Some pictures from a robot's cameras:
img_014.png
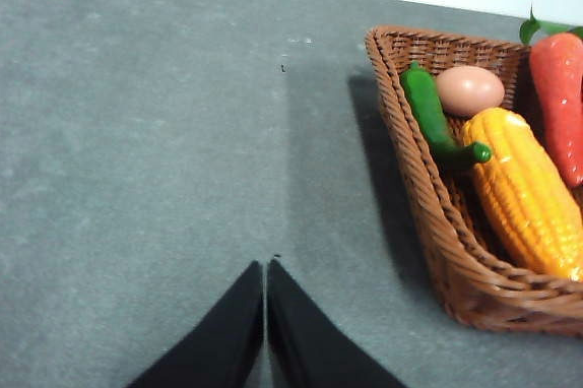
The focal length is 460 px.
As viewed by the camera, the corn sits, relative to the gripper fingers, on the right.
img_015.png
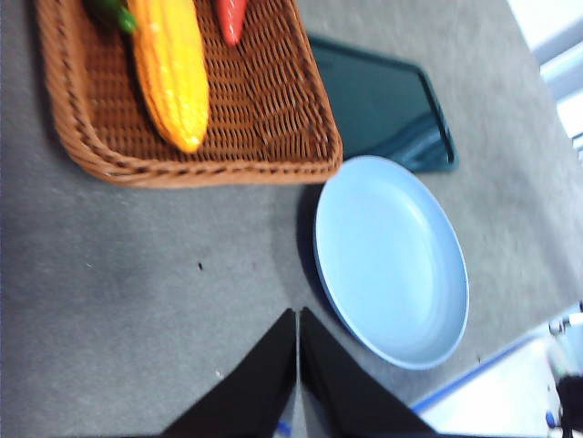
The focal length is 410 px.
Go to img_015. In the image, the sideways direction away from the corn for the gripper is right.
